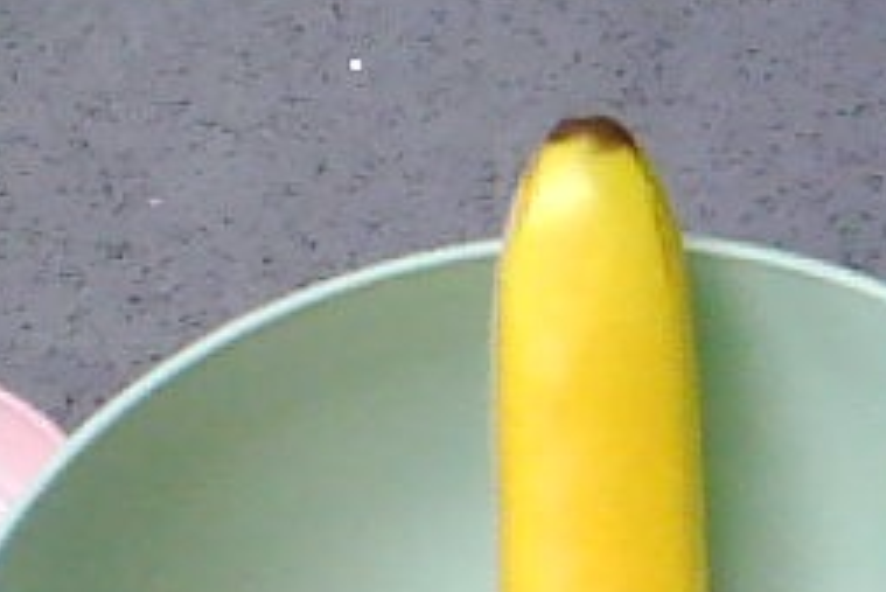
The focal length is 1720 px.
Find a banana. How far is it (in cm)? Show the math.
Location: (597, 404)
Edges: (500, 528), (703, 524)
Size in the image = sqrt((703 - 500)^2 + (528 - 524)^2) = 203 px
Actual size ≈ 3.7 cm
Distance = focal length * actual size / size in the image = 1720 * 3.7 / 203 = 31.3 cm
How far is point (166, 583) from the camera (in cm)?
31.9
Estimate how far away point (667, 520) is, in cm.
30.7
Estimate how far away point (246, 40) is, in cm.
56.3
